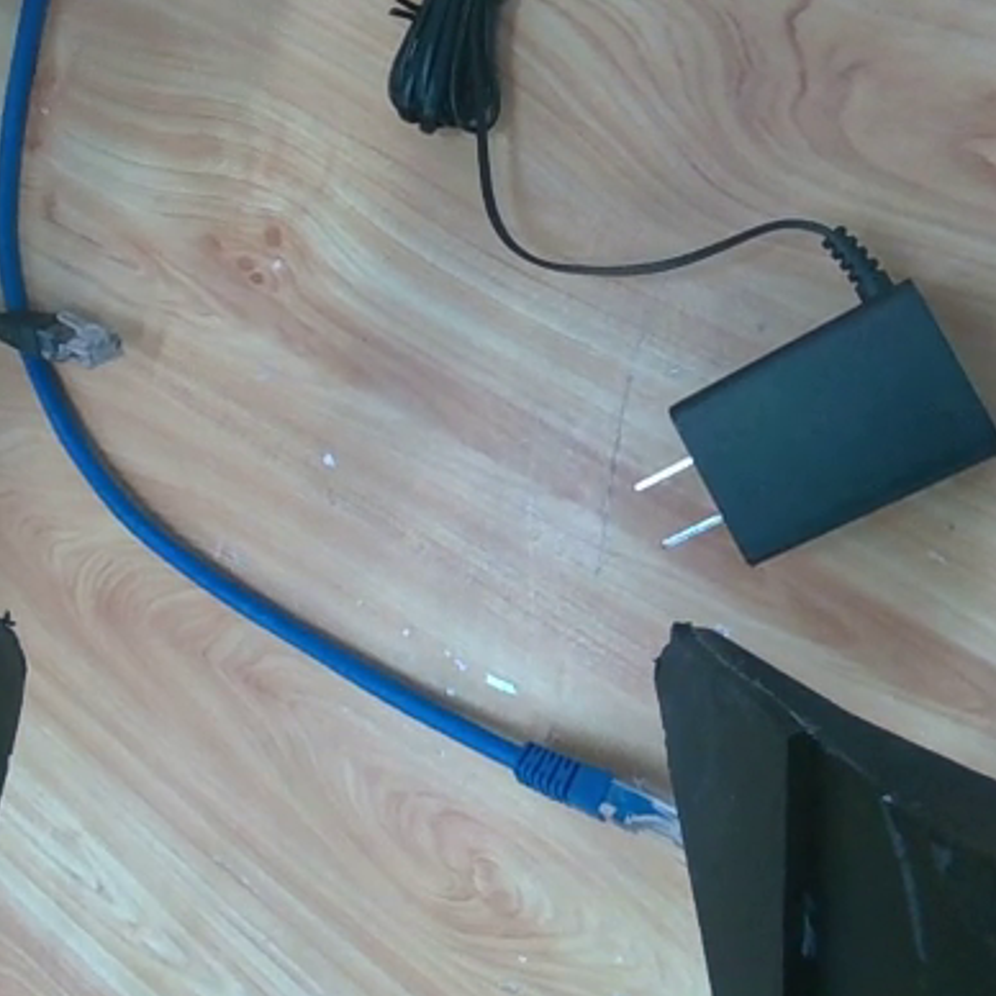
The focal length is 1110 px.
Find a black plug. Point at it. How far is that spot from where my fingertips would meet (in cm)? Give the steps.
Where the fingertips would meet: at (325, 654), depth ≈ 14.9 cm
Black plug: at (830, 429), depth ≈ 19.7 cm
Ahead = object depth - fingertip depth = 19.7 - 14.9 = 4.8 cm
Right of the fingertips ≈ 8.9 cm
Down from the fingertips ≈ -3.4 cm
Distance = √(ahead² + right² + down²) = √(4.8² + 8.9² + (-3.4)²) = 10.7 cm
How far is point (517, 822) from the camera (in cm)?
26.4
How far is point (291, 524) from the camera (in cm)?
28.7
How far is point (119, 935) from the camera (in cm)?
33.3
